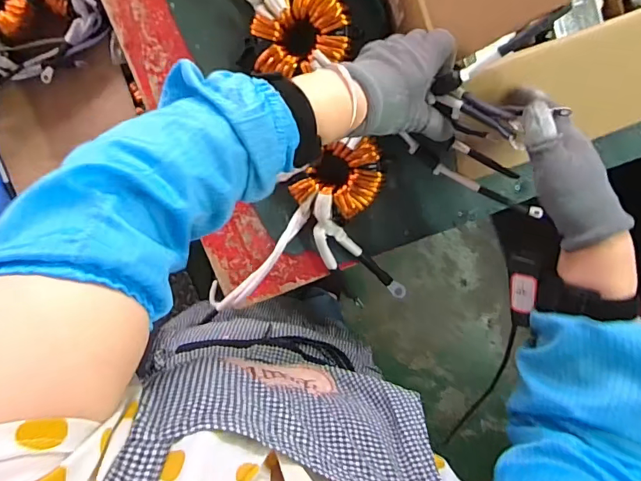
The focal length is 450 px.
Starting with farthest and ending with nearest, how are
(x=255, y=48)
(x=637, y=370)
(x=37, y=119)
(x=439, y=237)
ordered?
(x=439, y=237) > (x=37, y=119) > (x=255, y=48) > (x=637, y=370)

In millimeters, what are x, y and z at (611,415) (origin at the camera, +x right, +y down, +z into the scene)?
(232, 140, 362)

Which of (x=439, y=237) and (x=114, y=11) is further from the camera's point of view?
(x=439, y=237)

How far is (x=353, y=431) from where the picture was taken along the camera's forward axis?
0.33 metres

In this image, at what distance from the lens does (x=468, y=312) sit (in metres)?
1.34

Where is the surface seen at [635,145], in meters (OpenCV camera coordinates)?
(0.411, -0.124, 0.594)

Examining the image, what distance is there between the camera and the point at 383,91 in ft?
1.24

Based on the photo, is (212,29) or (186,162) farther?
(212,29)

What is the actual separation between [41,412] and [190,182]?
0.15m

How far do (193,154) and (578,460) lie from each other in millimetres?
369

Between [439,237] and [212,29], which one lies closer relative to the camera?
[212,29]

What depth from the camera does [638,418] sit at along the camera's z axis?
36.8cm

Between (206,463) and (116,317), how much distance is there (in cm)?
9.4

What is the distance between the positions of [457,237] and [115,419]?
1206mm

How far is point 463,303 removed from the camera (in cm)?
134.0

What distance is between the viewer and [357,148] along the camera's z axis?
19.61 inches

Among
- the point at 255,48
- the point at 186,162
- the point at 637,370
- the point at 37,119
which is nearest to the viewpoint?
the point at 186,162

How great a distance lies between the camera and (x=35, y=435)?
19.3cm

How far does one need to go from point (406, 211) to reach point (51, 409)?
45.9cm

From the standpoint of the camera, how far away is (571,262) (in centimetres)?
39.8

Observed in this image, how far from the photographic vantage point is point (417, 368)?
139.4 centimetres

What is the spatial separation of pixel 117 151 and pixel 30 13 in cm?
72.9

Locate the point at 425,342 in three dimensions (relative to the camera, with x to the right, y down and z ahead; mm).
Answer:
(325, 313, 1392)
